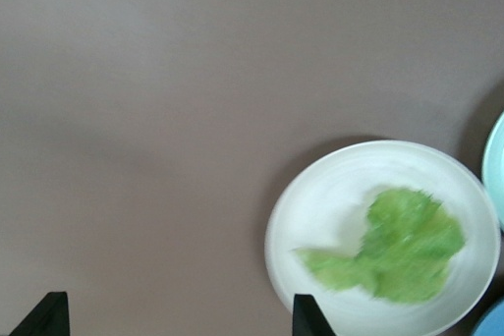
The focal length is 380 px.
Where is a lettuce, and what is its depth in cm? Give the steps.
Position in the image: (399, 245)
Edges: (337, 291), (451, 215)
Size in the image = √((451 - 337)² + (291 - 215)²) = 137 px
True size ≈ 14.2 cm
Depth = focal length · true size / size in the image = 380 · 14.2 / 137 = 39.4 cm
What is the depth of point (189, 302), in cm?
47.2
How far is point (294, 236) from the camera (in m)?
0.42
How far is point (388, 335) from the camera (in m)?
0.41
